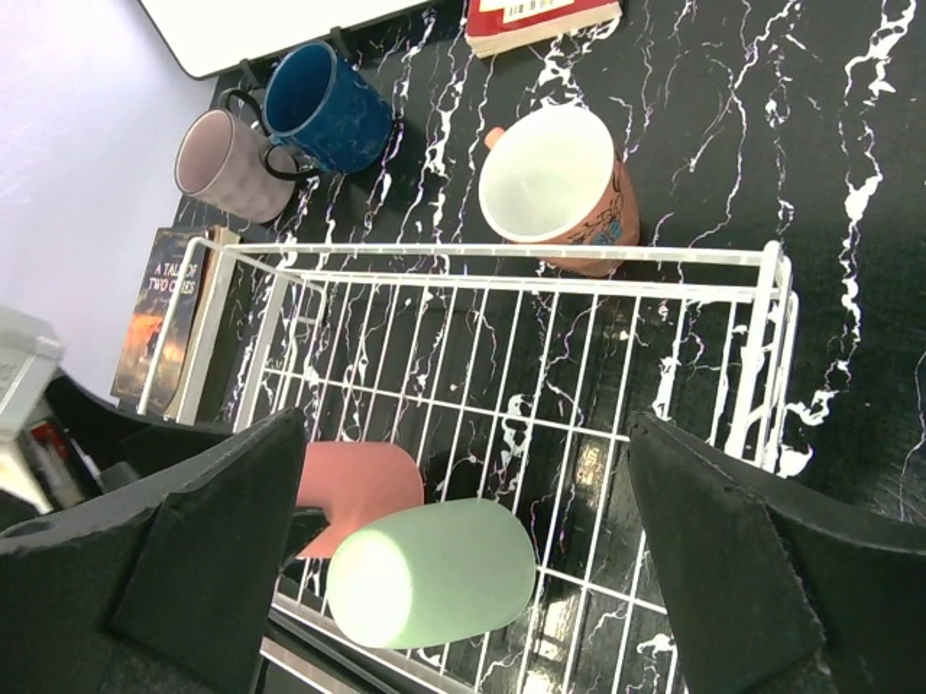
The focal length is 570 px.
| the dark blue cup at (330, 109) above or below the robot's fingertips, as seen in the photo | above |
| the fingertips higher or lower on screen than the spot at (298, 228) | lower |
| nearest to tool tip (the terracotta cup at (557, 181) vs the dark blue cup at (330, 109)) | the terracotta cup |
